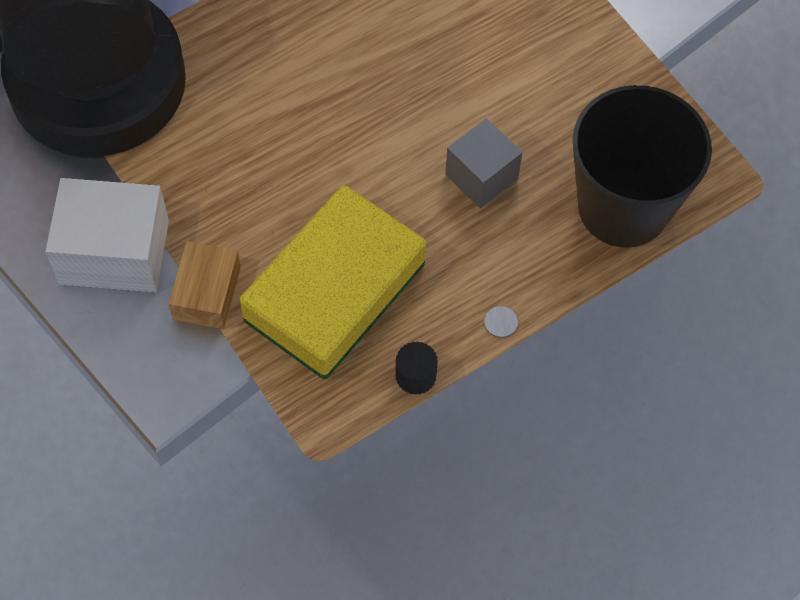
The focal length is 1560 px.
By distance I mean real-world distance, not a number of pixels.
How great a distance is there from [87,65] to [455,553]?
0.793 metres

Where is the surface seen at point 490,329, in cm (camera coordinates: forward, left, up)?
(103.0, -6.0, -1.9)

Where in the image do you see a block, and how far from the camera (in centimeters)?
[483, 163], 104.6 centimeters

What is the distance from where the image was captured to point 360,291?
1006mm

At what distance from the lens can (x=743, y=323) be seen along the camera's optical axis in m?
1.747

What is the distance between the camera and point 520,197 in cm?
107.6

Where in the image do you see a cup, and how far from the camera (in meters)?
[637,162], 1.074 meters

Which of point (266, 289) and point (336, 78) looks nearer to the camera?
point (266, 289)

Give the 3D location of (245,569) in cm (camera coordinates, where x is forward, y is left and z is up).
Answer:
(161.7, 16.0, -27.9)

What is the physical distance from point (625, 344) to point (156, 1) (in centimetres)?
77.6

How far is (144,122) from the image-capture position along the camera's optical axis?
1.067 metres

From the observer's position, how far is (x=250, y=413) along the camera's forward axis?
169.2cm

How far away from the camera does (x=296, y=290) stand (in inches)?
39.58

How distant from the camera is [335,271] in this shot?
1012 mm

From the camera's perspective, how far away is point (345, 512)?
164.5 cm

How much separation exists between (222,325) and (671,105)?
0.326 metres

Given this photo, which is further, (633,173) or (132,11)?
(633,173)

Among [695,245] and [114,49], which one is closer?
[114,49]

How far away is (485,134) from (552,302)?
0.122 m
